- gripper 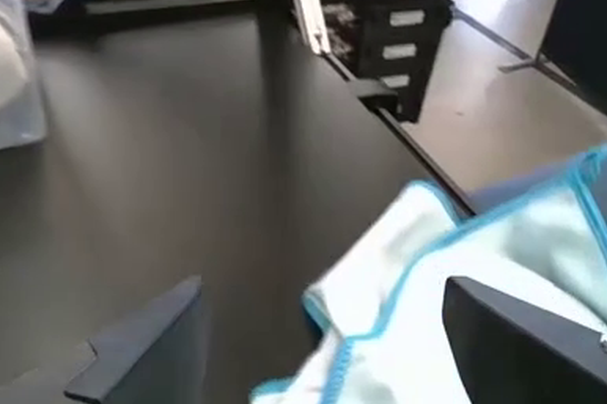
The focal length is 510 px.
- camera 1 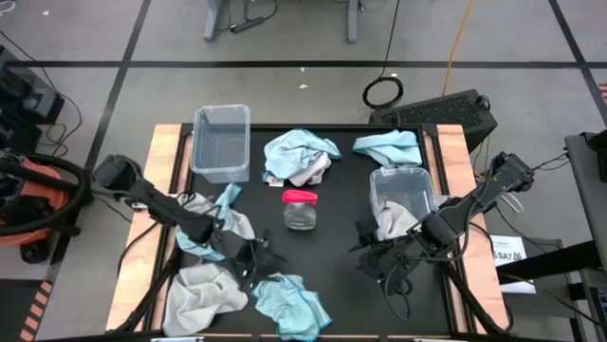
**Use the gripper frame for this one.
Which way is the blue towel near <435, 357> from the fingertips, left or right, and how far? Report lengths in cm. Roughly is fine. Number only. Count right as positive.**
+6

